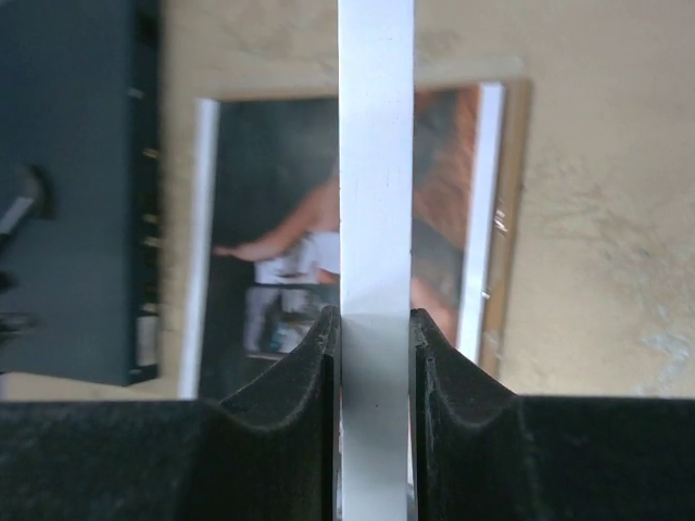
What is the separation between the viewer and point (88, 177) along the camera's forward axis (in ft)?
1.674

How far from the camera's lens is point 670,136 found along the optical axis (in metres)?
0.304

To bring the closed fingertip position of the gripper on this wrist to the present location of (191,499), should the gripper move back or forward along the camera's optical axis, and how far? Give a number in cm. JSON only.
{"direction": "back", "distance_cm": 10.9}

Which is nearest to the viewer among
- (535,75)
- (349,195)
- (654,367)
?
(349,195)

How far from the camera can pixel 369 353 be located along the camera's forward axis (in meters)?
0.137

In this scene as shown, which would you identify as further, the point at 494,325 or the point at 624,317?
the point at 494,325

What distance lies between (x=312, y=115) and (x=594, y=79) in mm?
233

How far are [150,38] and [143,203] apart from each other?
0.175 m

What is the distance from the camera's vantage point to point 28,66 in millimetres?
561

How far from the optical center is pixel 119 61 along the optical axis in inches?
19.29

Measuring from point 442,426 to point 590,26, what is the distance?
1.183ft

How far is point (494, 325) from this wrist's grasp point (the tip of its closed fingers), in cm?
23.0

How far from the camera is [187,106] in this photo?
50.7cm

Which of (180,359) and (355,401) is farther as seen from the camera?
(180,359)

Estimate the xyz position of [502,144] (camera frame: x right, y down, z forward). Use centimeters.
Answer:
(11.8, -8.8, 35.2)

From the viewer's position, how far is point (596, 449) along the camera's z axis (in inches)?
1.20

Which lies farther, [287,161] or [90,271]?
[90,271]

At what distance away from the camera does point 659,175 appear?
306 mm

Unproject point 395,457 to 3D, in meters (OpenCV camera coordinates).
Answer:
(0.015, 0.059, 0.139)

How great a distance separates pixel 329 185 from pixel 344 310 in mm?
296

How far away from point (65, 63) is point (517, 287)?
1.715ft

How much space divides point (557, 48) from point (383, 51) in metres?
0.270

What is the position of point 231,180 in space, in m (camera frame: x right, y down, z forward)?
(-0.112, -0.078, 0.472)

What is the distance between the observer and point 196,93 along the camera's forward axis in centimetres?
50.2

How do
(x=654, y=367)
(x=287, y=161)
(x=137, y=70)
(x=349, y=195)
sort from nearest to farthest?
(x=349, y=195), (x=654, y=367), (x=287, y=161), (x=137, y=70)

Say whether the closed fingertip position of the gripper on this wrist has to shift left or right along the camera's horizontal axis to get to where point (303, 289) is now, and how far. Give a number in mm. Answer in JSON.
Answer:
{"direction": "left", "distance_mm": 49}

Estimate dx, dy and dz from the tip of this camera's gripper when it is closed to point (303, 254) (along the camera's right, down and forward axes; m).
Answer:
(-0.049, -0.023, 0.283)
